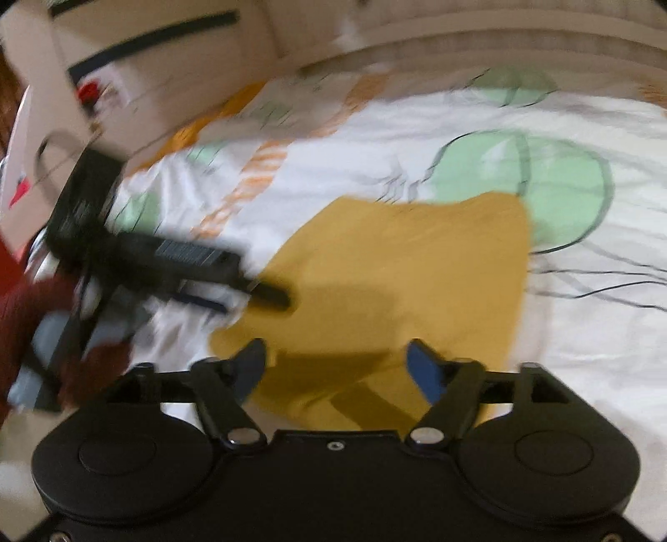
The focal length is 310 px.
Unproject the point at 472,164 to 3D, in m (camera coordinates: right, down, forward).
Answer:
(0.163, -0.131, 0.333)

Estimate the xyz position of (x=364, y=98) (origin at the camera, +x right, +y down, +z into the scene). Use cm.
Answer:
(7.4, -47.6, 74.9)

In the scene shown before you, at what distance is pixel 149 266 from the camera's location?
5.41 inches

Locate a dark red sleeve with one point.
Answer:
(29, 309)

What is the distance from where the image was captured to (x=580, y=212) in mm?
216

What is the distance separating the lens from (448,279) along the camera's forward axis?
214mm

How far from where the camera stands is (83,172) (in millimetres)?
130

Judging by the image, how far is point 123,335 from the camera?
0.164 metres

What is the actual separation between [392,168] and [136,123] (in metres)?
0.828

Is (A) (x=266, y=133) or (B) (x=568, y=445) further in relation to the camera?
(A) (x=266, y=133)

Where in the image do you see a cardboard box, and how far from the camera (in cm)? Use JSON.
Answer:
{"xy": [146, 75], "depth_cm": 70.6}

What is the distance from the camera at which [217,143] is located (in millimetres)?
658

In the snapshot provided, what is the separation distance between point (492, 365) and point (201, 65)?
3.890 feet

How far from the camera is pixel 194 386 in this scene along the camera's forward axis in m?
0.076

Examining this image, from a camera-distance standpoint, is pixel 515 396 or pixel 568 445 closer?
pixel 568 445

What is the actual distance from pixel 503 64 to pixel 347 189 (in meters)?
0.704

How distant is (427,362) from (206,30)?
126.1cm

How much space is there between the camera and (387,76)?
2.636ft
